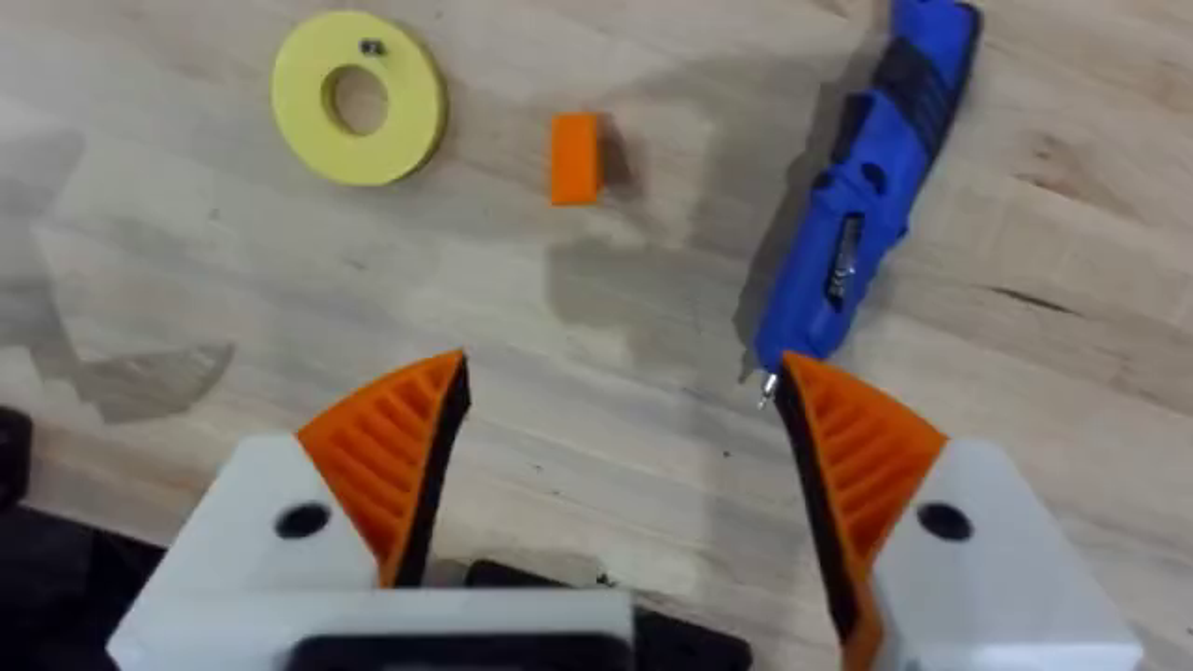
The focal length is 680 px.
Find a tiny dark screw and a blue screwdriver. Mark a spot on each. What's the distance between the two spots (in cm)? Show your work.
Tiny dark screw: at (370, 49), depth ≈ 34.3 cm
Blue screwdriver: at (862, 187), depth ≈ 34.1 cm
Difference across the image ≈ 25.7 cm
Depth difference = 34.3 − 34.1 = 0.2 cm
Straight-line distance = √(difference across the image² + depth difference²) = √(25.7² + 0.2²) = 25.7 cm
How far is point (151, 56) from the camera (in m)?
0.372
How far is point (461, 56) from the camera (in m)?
0.368
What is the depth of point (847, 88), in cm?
36.5
